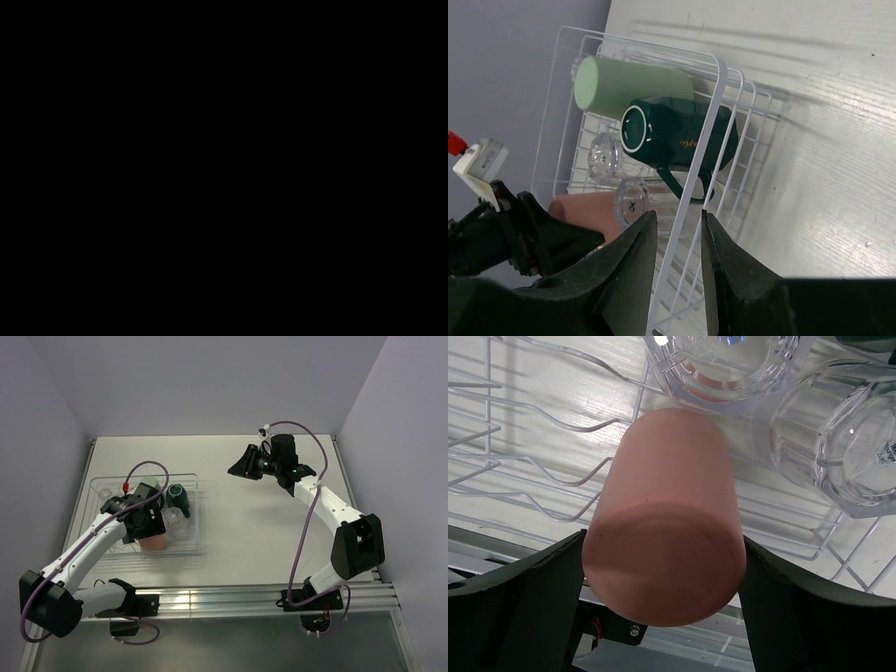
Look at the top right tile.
[request] Say the depth of pixel column 879, row 263. (in centimetres)
[reply] Around 28.0 cm
[request] Tell me the distance from the camera to pixel column 742, row 170. (in centimetres)
[reply] Around 40.5 cm
[request] distance camera the dark teal mug near column 673, row 134
(in centimetres)
[reply] Around 33.5 cm
